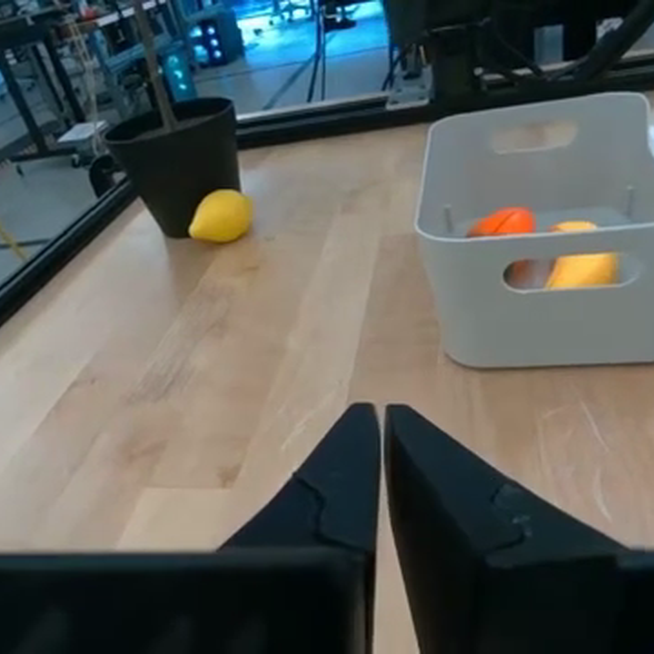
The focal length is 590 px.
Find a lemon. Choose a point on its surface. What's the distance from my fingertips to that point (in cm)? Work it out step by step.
Where the fingertips would meet: pixel (384, 435), depth ≈ 11.0 cm
Lemon: pixel (220, 217), depth ≈ 49.9 cm
Ahead = object depth − fingertip depth = 49.9 − 11.0 = 38.9 cm
Right of the fingertips ≈ -10.3 cm
Down from the fingertips ≈ -11.7 cm
Straight-line distance = √(ahead² + right² + down²) = √(38.9² + (-10.3)² + (-11.7)²) = 41.9 cm
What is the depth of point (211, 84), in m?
4.495
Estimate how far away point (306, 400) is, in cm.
32.6
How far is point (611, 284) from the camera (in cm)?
29.2
